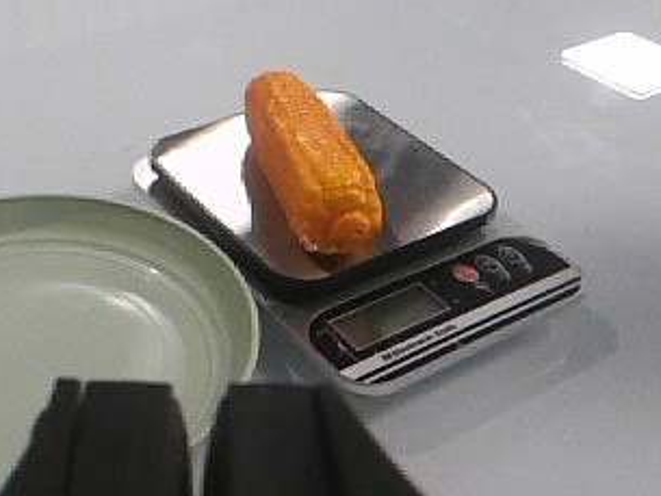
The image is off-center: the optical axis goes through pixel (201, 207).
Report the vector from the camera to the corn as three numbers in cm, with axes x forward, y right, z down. (47.4, 5.2, -1.7)
